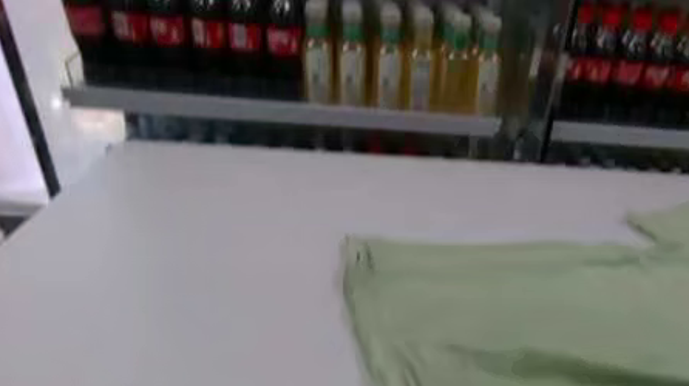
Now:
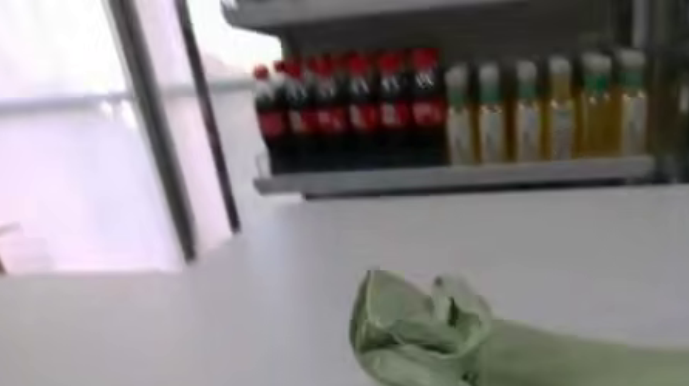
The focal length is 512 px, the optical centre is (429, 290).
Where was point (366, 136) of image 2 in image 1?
[210, 56]
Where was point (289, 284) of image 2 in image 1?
[166, 254]
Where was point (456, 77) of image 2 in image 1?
[317, 8]
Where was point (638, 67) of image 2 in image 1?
[495, 31]
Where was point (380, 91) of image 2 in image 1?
[230, 8]
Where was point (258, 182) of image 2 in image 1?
[68, 92]
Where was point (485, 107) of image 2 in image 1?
[346, 45]
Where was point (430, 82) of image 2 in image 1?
[287, 7]
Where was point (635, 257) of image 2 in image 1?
[501, 240]
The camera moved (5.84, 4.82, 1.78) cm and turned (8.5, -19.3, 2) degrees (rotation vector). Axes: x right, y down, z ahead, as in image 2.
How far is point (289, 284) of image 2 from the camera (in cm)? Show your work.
Same point in image 1: (166, 254)
Lens distortion: small
Corrected for the turn = (166, 254) rotated by (-8.5, 19.3, -2) degrees = (358, 336)
Shift in x = 358 − 289 = 69 px
Pixels from centre = 358 − 429 = -71 px
Depth = (focal length × move right − pixels from centre × move ahead) / shift = (512 × 5.84 − (-71) × 1.78) / 69 = (2990.08 − (-126.38)) / 69 = 3116.46 / 69 = 45.2 cm
